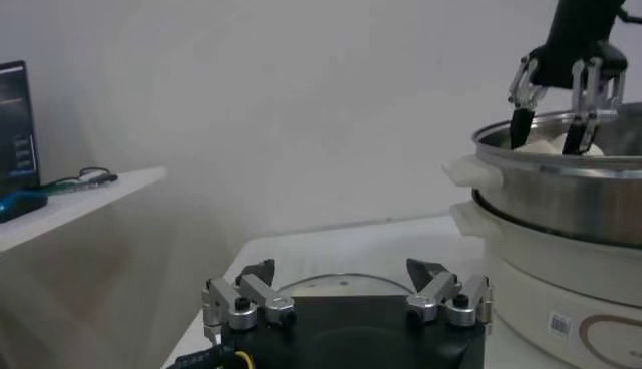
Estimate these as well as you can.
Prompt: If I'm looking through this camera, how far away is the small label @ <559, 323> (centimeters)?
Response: ~31.0 centimeters

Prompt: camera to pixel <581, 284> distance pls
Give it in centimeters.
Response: ~28.7 centimeters

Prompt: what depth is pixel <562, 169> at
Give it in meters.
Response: ~0.270 meters

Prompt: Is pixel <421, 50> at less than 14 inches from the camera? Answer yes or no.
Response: no

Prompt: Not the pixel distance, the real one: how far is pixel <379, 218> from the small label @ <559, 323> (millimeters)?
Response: ~446 millimeters

